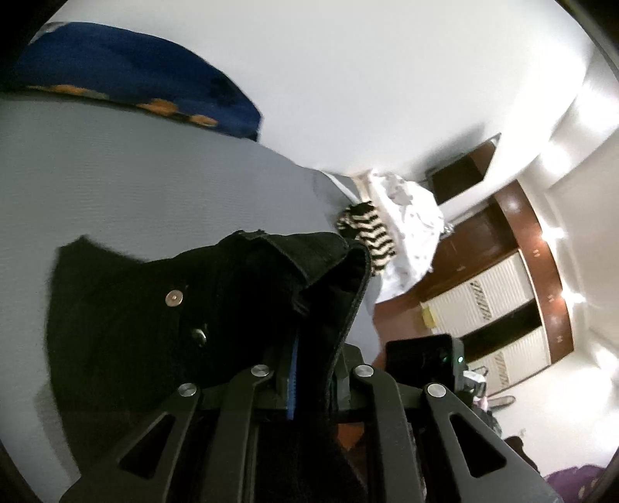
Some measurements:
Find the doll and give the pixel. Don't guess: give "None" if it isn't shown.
None
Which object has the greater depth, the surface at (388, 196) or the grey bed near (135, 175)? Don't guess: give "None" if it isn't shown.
The surface at (388, 196).
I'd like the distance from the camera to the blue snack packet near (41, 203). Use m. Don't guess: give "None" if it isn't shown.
None
